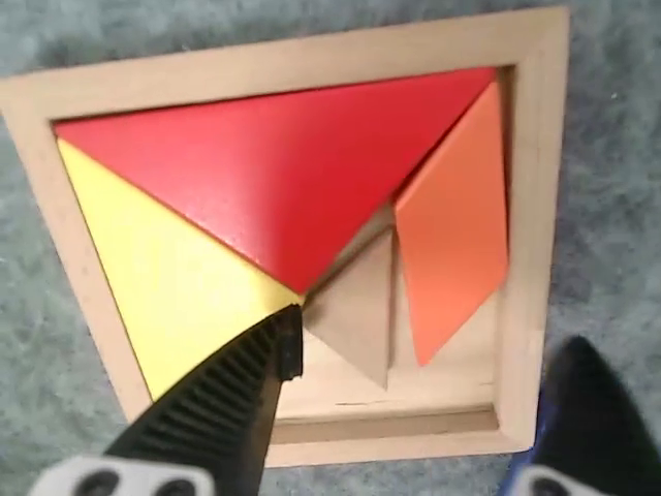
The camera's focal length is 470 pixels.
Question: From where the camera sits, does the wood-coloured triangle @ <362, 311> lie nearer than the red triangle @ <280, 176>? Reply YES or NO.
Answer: NO

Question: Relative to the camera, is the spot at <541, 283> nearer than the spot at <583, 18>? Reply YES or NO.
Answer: NO

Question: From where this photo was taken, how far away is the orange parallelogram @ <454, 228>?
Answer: 4.5 inches

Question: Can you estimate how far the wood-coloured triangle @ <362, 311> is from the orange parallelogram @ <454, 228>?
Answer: 1.4 inches

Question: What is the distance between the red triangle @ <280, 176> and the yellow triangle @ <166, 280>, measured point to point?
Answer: 1.8 inches

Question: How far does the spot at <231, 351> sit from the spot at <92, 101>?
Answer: 2.5 inches

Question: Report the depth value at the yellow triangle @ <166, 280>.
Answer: 5.0 inches

